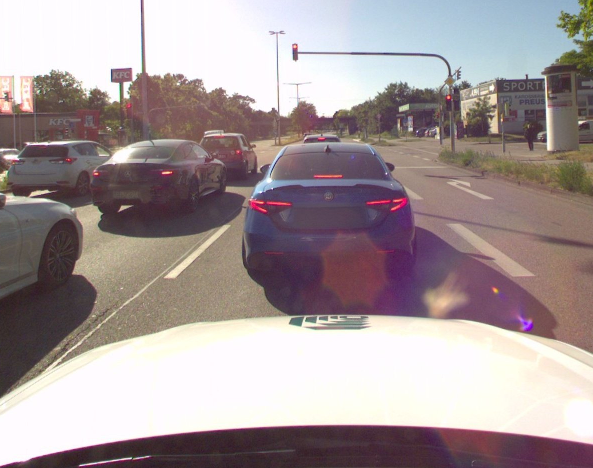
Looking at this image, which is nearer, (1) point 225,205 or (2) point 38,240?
(2) point 38,240

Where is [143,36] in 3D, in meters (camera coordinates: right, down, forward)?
(-8.20, -10.40, 24.88)

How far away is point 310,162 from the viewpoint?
4775 mm

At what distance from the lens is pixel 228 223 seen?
333 inches

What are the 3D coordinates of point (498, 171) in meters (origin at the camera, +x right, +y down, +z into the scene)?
(6.68, -2.03, 15.63)

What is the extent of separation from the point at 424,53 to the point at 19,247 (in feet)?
73.9

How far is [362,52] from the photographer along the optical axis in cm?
2329

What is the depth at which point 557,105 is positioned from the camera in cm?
2096

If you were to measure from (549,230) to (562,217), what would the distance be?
1309mm

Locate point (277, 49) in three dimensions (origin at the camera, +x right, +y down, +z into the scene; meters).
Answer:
(-2.41, -23.01, 58.54)

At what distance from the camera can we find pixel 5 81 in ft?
171

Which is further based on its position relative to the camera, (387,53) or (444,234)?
(387,53)

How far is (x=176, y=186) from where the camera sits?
29.5ft

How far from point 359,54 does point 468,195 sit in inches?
567

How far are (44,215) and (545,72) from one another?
2253cm

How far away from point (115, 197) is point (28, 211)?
4195 millimetres

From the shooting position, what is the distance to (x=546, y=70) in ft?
68.5

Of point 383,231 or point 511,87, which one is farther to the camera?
point 511,87

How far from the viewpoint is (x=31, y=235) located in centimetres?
466

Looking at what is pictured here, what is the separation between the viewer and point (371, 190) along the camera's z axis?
15.4ft

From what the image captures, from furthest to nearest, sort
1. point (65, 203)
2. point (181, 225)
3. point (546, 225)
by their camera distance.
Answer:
point (181, 225)
point (546, 225)
point (65, 203)

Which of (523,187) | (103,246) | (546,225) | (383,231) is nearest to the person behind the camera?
(383,231)

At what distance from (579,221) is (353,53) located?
17733mm
